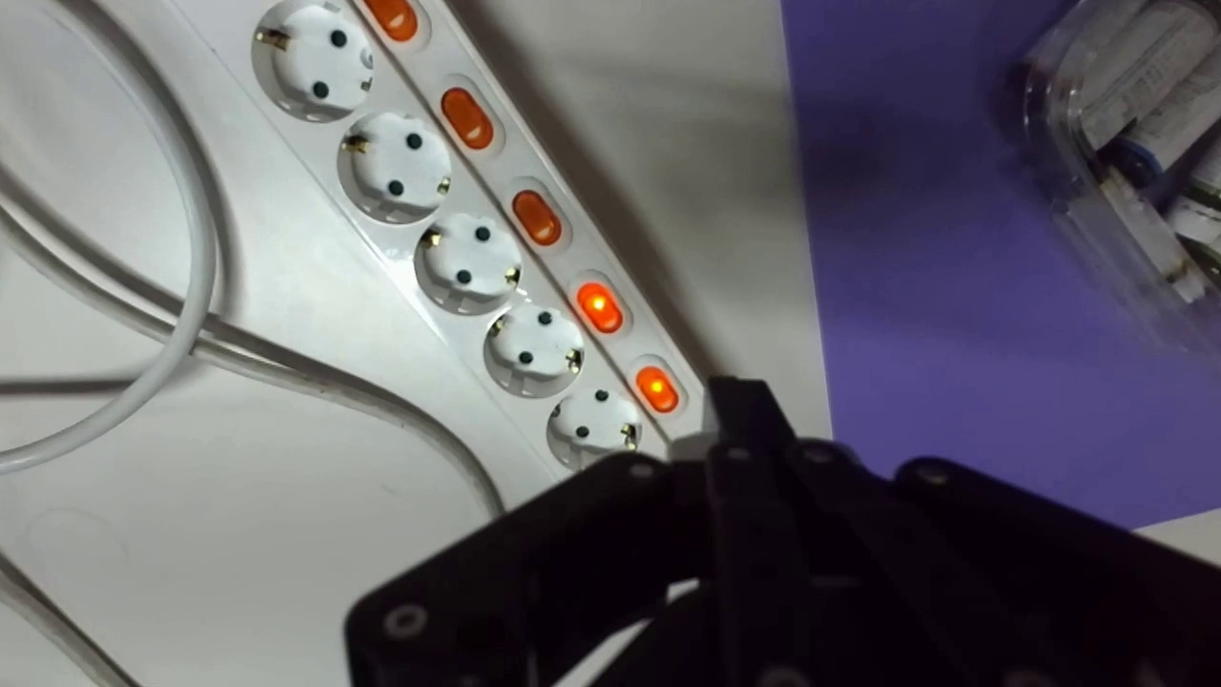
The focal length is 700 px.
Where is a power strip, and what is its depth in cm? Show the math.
Pixel: (366, 79)
Opposite edges: (381, 260), (536, 139)
Apparent span = sqrt((536 - 381)^2 + (260 - 139)^2) = 197 px
True span: about 7.2 cm
Depth = focal length * true span / apparent span = 700 * 7.2 / 197 = 25.6 cm
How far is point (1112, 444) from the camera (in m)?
0.36
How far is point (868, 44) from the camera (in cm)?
28.1
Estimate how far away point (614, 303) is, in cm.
27.3
